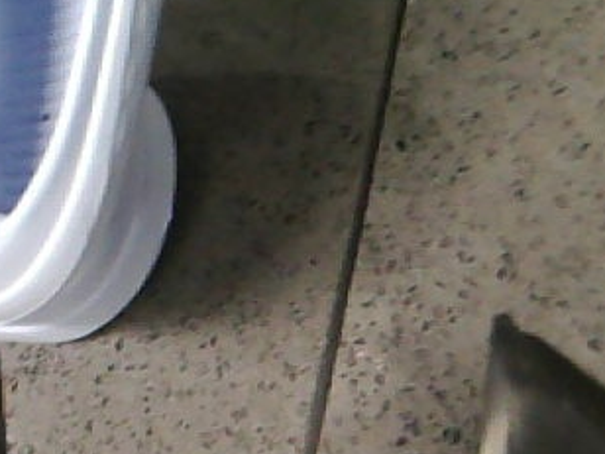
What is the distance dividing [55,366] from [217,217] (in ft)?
0.20

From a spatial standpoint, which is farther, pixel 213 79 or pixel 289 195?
pixel 213 79

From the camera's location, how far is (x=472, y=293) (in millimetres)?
212

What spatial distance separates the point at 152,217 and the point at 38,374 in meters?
0.06

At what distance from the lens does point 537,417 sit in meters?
0.10

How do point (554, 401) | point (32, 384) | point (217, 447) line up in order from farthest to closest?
1. point (32, 384)
2. point (217, 447)
3. point (554, 401)

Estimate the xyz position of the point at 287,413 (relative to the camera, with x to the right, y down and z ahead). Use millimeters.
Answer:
(-4, 42, 223)

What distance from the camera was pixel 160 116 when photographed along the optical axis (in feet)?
0.80

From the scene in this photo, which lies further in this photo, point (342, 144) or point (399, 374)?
point (342, 144)

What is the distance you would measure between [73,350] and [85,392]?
1.2 cm

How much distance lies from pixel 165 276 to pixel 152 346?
0.02 metres

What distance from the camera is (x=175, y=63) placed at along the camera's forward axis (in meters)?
0.27

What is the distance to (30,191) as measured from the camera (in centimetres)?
16.9

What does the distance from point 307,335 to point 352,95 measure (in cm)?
6.0

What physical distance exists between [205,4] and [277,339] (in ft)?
0.33

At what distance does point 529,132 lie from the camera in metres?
0.22

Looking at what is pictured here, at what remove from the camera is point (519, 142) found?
0.22 metres

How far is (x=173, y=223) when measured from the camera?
0.25 meters

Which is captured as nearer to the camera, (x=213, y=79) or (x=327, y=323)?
(x=327, y=323)

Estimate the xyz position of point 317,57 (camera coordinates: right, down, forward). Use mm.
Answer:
(4, -43, 248)

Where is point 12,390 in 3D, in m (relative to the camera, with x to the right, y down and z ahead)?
(-0.078, 0.044, 0.260)

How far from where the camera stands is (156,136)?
0.24 metres

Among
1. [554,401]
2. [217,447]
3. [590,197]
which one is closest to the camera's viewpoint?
[554,401]
